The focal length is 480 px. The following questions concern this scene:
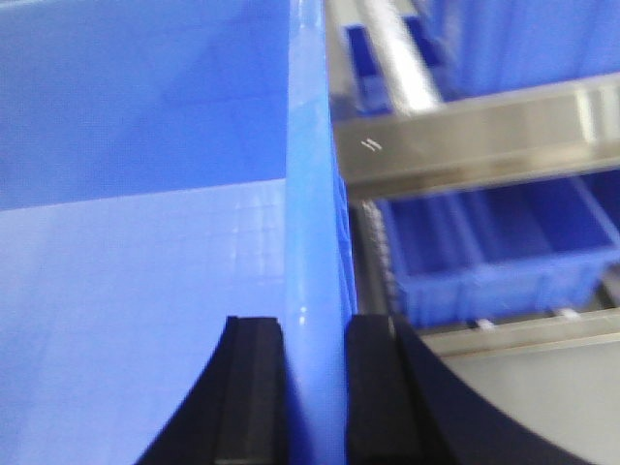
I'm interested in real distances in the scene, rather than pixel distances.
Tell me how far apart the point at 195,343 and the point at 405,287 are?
576 millimetres

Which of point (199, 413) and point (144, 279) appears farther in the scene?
point (144, 279)

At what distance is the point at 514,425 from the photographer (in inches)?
2.84

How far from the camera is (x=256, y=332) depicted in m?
0.10

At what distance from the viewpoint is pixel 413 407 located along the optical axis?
82 millimetres

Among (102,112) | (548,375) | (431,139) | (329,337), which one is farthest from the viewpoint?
(548,375)

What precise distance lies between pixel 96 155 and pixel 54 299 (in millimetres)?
110

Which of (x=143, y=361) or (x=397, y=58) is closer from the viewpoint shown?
(x=143, y=361)

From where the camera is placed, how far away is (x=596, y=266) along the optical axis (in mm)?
837

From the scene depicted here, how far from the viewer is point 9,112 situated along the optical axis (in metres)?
0.28

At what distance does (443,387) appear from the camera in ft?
0.27

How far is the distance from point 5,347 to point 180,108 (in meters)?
0.18

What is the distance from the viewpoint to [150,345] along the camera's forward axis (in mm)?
298

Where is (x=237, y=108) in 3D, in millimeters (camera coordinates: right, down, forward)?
(-46, -70, 306)

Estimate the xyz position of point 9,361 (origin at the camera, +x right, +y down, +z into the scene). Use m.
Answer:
(-0.188, 0.091, 0.301)

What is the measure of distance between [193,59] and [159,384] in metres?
0.19

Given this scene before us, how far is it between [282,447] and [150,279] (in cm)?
25.7

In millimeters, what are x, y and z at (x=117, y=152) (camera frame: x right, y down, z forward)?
(-120, -40, 301)

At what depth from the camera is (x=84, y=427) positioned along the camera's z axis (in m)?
0.28

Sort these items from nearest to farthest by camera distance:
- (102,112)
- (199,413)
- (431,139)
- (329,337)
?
(199,413) → (329,337) → (102,112) → (431,139)

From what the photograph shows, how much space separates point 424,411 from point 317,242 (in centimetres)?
4.6

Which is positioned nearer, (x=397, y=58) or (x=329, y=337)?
(x=329, y=337)

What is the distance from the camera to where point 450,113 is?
46.1 cm
